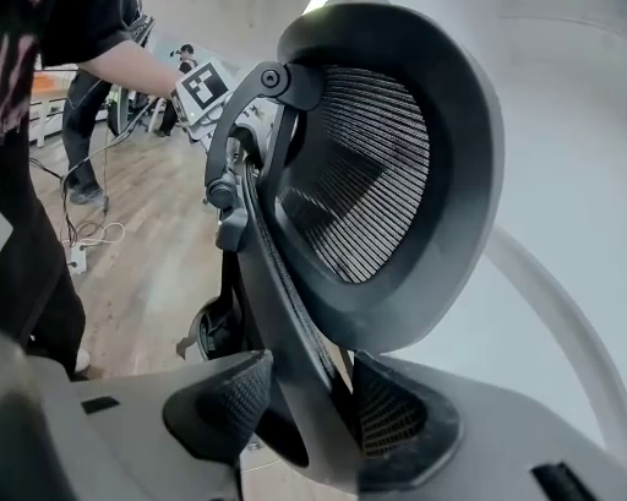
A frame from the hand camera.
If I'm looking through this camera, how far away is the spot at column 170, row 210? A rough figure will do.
58 in
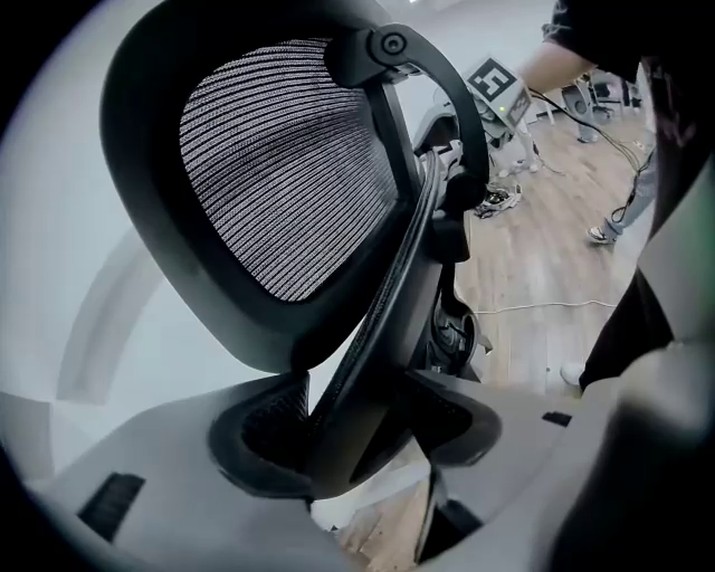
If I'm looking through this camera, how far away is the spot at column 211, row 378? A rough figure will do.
19 in
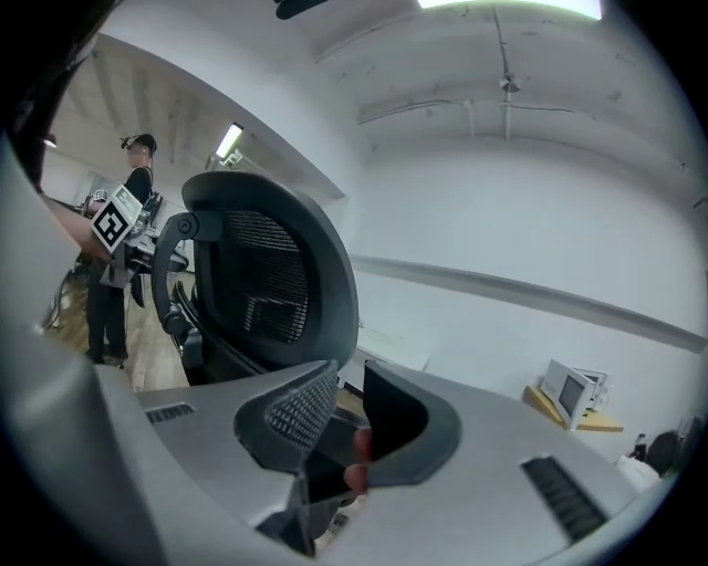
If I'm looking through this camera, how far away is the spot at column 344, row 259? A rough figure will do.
6 in
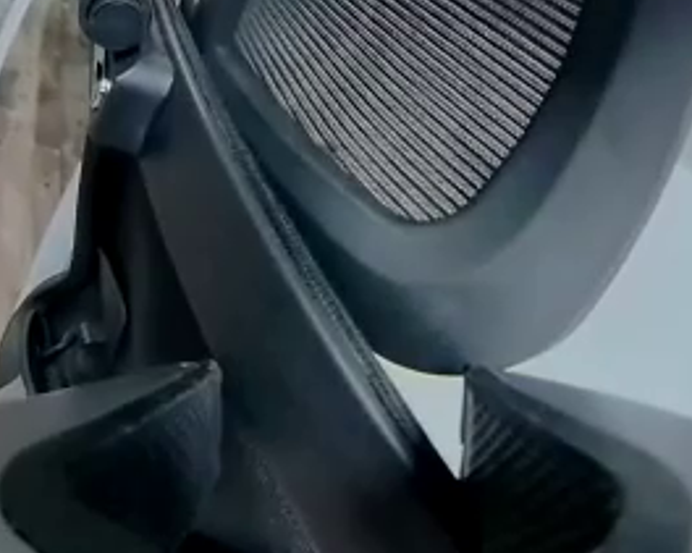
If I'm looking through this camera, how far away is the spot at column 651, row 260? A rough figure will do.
25 in
